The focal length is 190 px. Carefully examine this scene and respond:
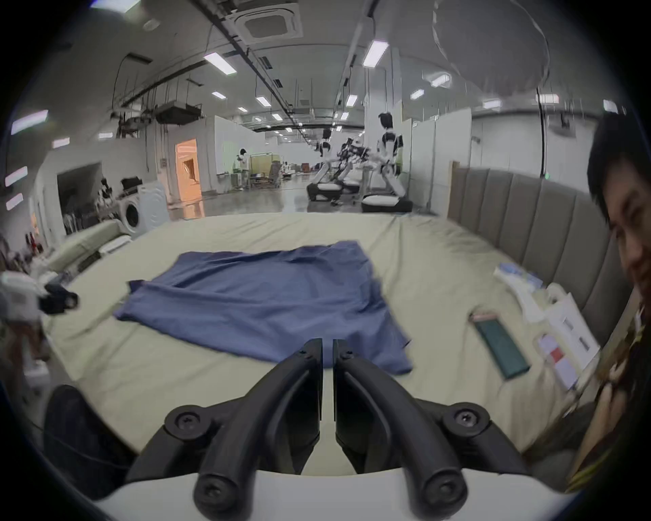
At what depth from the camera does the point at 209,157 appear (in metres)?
5.692

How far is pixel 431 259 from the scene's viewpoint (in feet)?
1.786

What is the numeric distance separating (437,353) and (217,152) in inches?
318.37

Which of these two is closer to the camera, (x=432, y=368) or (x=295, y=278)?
(x=432, y=368)

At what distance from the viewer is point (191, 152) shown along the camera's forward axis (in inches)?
219.91

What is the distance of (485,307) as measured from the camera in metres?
0.331

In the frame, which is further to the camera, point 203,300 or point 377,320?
point 203,300

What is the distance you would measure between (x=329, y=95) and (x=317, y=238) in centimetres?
883.5

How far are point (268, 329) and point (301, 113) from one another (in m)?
9.195

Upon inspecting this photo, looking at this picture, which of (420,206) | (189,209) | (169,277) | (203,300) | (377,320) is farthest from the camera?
(189,209)

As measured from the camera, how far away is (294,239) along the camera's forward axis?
690 millimetres

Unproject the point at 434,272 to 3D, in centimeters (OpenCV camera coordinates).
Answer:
(29.8, 3.1, 47.7)

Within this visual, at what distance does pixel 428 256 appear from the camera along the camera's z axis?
22.18 inches

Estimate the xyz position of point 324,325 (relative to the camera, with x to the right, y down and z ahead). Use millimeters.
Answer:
(-1, 109, 318)

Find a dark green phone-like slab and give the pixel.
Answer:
[499,346]

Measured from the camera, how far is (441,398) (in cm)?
18.4

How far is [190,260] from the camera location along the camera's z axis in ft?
1.751

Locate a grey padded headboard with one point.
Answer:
[529,218]

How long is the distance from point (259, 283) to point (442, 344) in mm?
396
